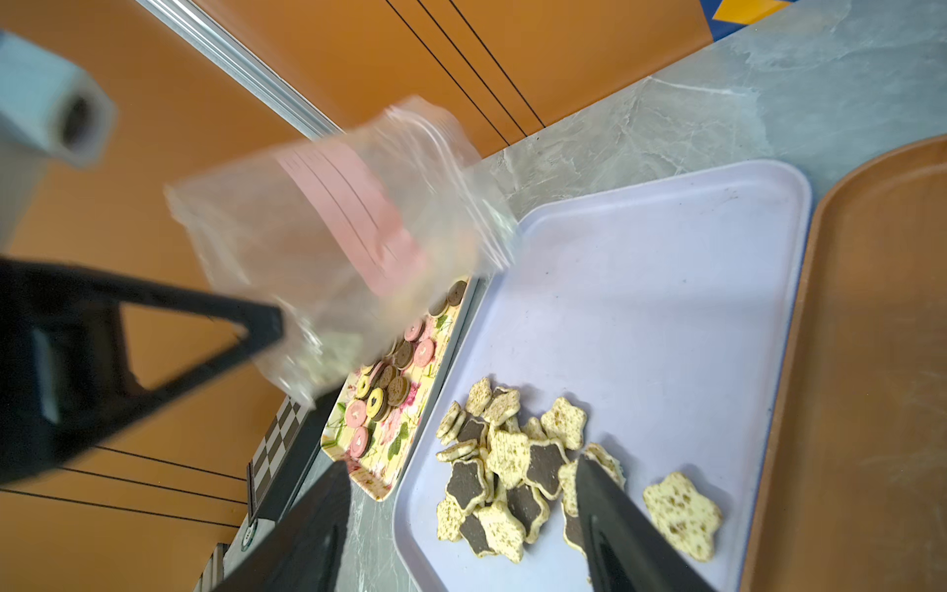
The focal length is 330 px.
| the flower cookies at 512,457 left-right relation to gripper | right |
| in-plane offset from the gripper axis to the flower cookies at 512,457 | right: 3 centimetres, then down: 9 centimetres |
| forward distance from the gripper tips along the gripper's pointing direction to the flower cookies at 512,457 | 8 centimetres |
